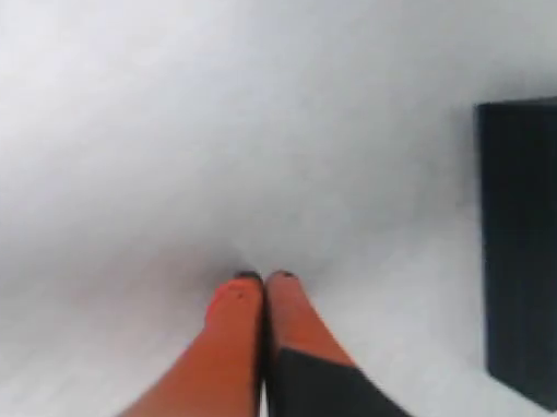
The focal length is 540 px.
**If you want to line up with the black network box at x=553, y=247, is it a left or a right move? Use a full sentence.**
To grasp the black network box at x=553, y=247, the jaws have to slide right.

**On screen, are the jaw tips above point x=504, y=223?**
No.

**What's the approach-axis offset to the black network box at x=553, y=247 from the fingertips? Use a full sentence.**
Counting only the direction the gripper points, the black network box at x=553, y=247 is ahead of the jaw tips by 21 mm.

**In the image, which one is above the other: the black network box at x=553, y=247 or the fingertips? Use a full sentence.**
The black network box at x=553, y=247 appears above the fingertips in the image.

